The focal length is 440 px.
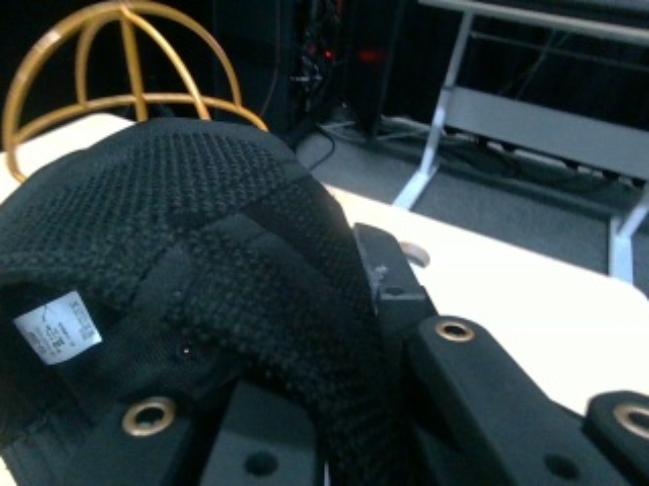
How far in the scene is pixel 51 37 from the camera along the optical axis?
21.5cm

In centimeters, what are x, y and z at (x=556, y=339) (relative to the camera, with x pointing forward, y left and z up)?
(42.8, -22.1, -9.2)

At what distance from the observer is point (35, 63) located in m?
0.214

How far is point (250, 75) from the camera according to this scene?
1.641 metres

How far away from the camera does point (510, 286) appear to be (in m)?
0.481

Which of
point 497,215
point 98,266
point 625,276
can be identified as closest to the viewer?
point 98,266

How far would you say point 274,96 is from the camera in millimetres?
1661

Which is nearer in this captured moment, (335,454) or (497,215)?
(335,454)

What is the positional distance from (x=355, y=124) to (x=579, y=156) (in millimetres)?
956

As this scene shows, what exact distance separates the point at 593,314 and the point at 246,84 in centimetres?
149.9

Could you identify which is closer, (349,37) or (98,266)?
(98,266)

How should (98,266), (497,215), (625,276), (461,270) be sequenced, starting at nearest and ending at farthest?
(98,266), (461,270), (625,276), (497,215)

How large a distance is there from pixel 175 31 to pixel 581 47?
1.470 meters

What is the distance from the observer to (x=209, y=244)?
2.52 inches

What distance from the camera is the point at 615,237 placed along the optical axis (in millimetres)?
1628

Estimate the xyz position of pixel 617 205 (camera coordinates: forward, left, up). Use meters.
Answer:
(1.883, -1.219, 0.156)

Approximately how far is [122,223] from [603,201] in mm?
2197

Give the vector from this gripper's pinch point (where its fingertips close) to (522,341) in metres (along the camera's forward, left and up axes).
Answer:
(0.309, -0.182, -0.086)

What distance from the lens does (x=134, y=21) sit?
9.17 inches

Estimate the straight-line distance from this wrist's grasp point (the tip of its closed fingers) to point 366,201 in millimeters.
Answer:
471

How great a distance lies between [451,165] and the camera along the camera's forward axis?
201.2 cm

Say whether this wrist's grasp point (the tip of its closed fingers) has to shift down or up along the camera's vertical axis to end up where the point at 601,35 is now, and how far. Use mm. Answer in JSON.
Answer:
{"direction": "up", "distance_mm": 440}

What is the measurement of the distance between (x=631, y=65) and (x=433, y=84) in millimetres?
771

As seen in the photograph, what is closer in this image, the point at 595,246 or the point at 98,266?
the point at 98,266

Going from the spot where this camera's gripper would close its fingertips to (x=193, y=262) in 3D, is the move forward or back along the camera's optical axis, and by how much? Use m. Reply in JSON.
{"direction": "back", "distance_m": 0.051}

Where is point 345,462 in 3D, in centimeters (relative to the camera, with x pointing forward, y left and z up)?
(6.2, -0.3, -3.1)

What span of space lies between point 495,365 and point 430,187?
1831 mm
